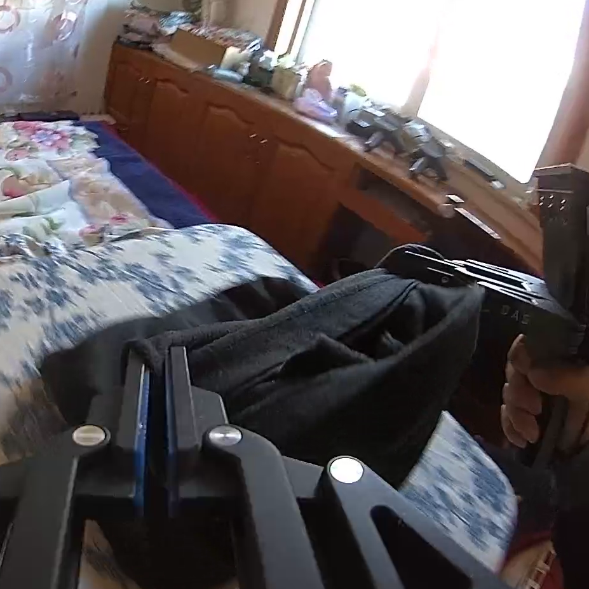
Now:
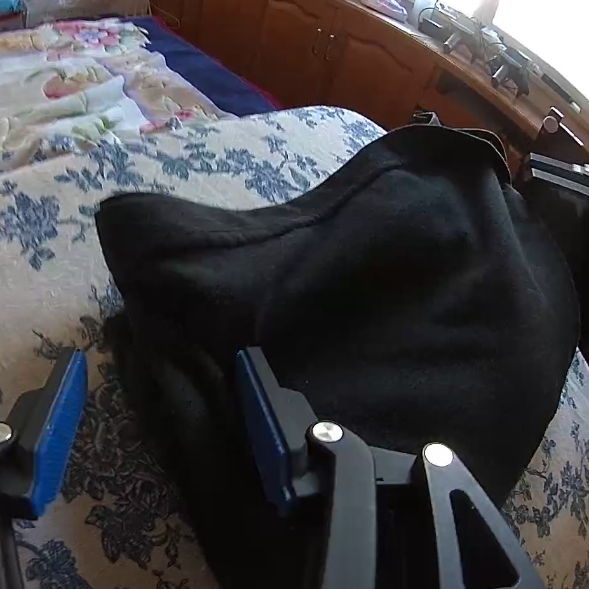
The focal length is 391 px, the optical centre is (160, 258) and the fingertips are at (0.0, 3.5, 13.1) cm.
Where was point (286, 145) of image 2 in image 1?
[171, 258]
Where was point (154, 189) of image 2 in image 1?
[71, 290]
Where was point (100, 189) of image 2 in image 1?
[37, 288]
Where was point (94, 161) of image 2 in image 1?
[35, 268]
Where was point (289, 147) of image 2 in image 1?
[172, 260]
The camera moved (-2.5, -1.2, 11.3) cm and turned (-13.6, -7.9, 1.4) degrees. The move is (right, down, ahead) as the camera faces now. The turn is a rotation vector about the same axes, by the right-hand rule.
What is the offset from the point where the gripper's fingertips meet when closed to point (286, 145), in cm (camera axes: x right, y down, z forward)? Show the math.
In image 1: (171, 258)
Lens distortion: too large to triangulate
Depth ≈ 24.5 cm
Right of the camera ≈ 8.4 cm
Down from the camera ≈ -7.5 cm
Offset = (right, down, depth) − fingertips = (8.4, -7.5, 24.5) − (0.0, 3.5, 13.1) = (8.4, -11.0, 11.4) cm
Would the fingertips close on that exact spot? no
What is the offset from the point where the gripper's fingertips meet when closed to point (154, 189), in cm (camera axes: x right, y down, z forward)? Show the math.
In image 1: (71, 290)
Lens distortion: too large to triangulate
Depth ≈ 20.0 cm
Right of the camera = (x − centre x) × depth ÷ focal length = (154 − 160) × 20.0 ÷ 391 = -0.3 cm
Down from the camera = (y − centre y) × depth ÷ focal length = (189 − 258) × 20.0 ÷ 391 = -3.5 cm
Offset = (right, down, depth) − fingertips = (-0.3, -3.5, 20.0) − (0.0, 3.5, 13.1) = (-0.3, -7.0, 6.9) cm
Would the fingertips close on that exact spot? no
